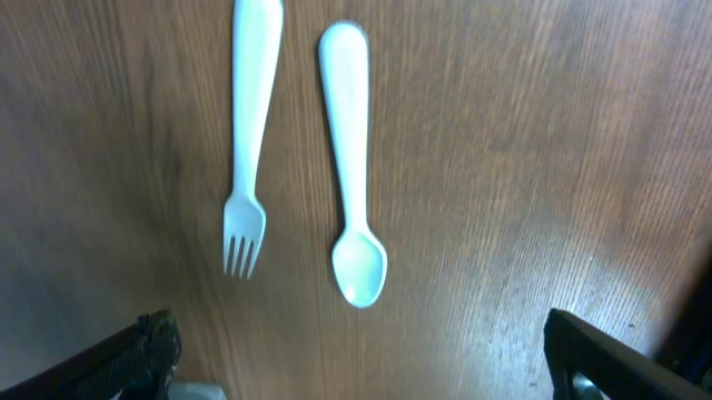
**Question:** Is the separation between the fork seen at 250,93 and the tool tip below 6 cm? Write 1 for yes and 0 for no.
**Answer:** 0

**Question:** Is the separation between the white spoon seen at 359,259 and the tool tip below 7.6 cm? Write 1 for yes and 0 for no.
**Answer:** 0

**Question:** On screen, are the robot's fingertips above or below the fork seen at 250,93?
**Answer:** below

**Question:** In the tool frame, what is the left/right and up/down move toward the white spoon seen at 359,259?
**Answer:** right by 0.4 cm, then down by 5.2 cm

